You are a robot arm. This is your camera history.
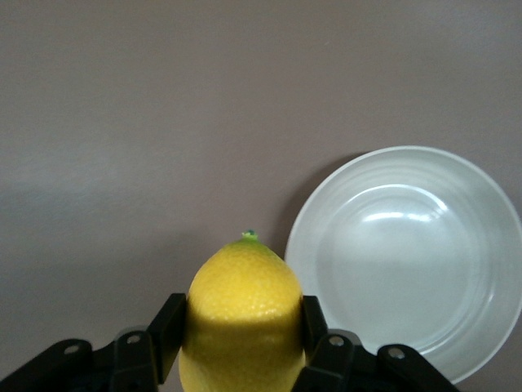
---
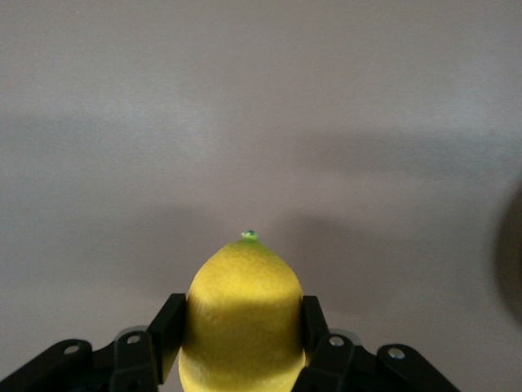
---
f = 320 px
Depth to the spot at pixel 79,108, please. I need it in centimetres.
About 25.6 centimeters from the camera.
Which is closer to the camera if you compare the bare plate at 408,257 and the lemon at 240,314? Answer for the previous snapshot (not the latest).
The lemon is in front.
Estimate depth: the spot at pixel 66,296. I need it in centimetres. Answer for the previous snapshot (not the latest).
The depth is 25.9 centimeters.
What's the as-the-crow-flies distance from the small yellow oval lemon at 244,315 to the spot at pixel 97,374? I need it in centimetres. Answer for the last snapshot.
I'd say 5.6 centimeters.
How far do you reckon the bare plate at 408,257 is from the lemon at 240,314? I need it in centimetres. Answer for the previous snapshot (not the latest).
roughly 18.6 centimeters
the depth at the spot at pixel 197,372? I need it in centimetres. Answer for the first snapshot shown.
About 13.4 centimeters from the camera.
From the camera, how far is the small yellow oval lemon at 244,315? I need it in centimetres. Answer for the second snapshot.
About 13.4 centimeters from the camera.
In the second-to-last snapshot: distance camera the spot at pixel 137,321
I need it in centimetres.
It's 26.2 centimeters away.
